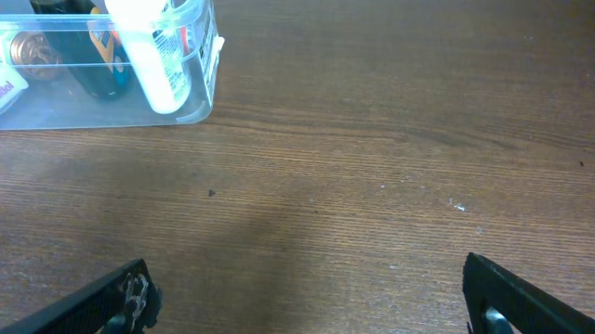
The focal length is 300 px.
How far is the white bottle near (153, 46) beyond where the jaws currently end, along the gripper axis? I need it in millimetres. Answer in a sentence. Only counting the approach direction, the white bottle near (153, 46) is forward of the fingertip plane by 127 millimetres.
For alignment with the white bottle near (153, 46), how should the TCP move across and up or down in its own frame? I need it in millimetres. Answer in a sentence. It's 88 millimetres to the left and 61 millimetres up in the gripper's frame.
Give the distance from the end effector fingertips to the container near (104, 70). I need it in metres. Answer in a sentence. Measured from the fingertips, the container near (104, 70) is 0.191 metres away.
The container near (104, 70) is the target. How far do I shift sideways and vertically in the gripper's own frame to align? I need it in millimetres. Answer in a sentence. It's 127 millimetres to the left and 47 millimetres up in the gripper's frame.
